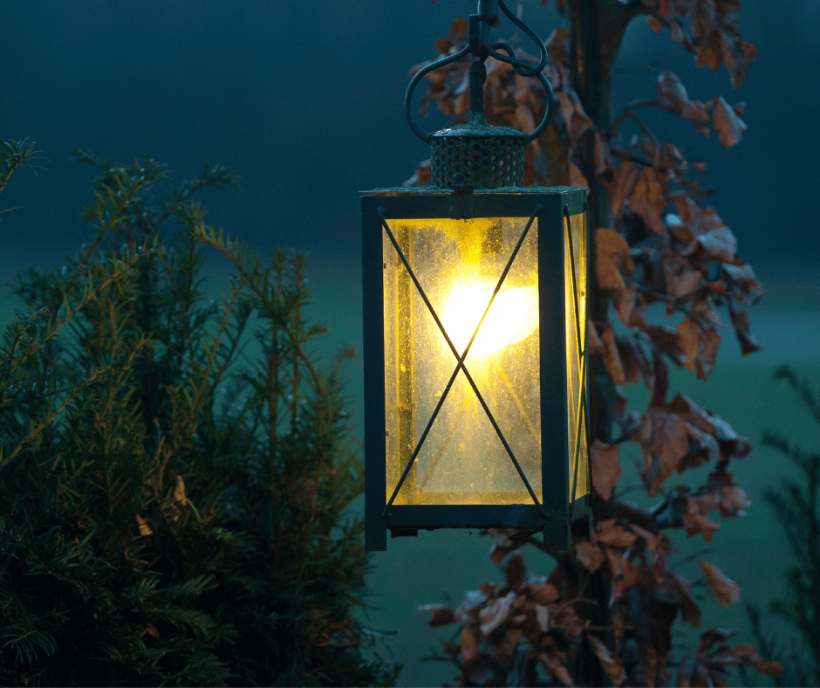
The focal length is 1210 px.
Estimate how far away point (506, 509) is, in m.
0.893
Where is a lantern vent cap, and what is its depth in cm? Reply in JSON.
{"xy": [477, 156], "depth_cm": 93.0}
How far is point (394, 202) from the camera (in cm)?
89.5
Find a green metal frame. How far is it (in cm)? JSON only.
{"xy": [550, 360], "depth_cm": 88.4}
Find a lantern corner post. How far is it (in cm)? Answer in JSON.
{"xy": [374, 376], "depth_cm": 90.5}
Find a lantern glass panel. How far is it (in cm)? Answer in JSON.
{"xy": [577, 352], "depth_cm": 97.8}
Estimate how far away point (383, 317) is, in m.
0.908
